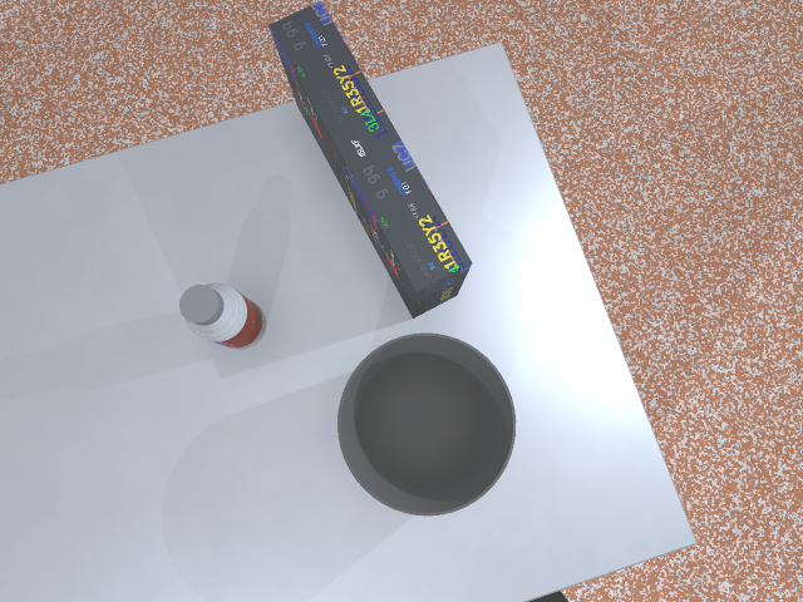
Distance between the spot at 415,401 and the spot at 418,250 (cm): 16.3 cm
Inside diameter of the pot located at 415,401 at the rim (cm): 12.7 cm
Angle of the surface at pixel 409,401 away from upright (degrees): 90°
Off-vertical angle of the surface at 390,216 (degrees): 90°
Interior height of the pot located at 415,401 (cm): 10.3 cm
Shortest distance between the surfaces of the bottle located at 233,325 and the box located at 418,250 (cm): 12.4 cm
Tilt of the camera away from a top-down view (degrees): 11°
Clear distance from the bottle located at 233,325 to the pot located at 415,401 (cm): 10.5 cm
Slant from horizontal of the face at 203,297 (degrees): 0°
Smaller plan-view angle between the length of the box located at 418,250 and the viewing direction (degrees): 26°
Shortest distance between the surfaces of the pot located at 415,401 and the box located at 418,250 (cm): 2.8 cm
